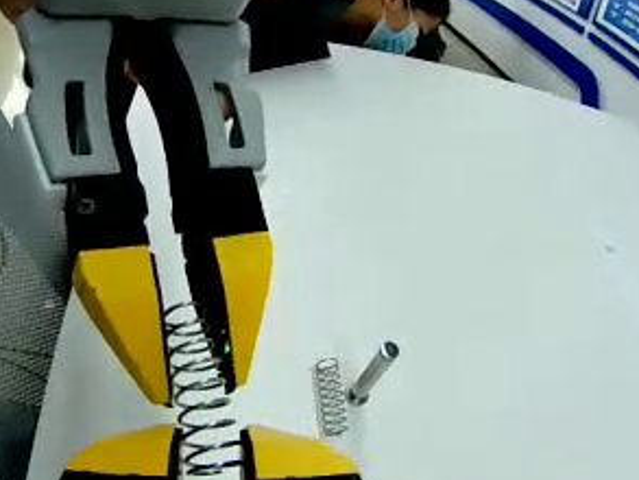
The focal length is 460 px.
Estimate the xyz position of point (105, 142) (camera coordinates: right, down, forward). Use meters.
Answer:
(-0.061, -0.028, 0.121)

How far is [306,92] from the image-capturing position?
594 millimetres

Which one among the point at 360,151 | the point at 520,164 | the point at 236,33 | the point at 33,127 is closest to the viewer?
the point at 33,127

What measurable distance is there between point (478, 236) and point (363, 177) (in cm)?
13.6

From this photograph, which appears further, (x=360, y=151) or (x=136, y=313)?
(x=360, y=151)

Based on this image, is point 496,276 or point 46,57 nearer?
point 46,57

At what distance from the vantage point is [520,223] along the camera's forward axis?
1.619 ft

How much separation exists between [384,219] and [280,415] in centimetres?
22.5

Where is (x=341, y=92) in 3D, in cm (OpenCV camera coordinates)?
(3.5, -20.2, 61.9)

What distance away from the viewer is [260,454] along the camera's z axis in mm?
96

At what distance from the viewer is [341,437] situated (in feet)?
0.89

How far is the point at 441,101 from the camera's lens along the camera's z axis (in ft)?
2.25

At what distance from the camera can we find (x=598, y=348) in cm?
38.5

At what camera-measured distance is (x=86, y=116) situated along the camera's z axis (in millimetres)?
120

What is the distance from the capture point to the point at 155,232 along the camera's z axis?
1.163 feet

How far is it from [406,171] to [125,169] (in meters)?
0.42

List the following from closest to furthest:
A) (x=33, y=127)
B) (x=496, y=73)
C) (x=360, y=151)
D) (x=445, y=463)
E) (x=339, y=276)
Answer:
1. (x=33, y=127)
2. (x=445, y=463)
3. (x=339, y=276)
4. (x=360, y=151)
5. (x=496, y=73)

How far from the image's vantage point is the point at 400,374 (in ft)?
1.04

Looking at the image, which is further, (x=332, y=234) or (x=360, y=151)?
(x=360, y=151)

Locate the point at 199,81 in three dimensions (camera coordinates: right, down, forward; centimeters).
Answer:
(-3.9, -5.3, 14.5)

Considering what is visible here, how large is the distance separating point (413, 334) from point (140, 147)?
1.027ft

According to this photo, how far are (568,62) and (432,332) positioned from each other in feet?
9.71

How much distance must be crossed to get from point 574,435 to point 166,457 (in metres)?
0.35
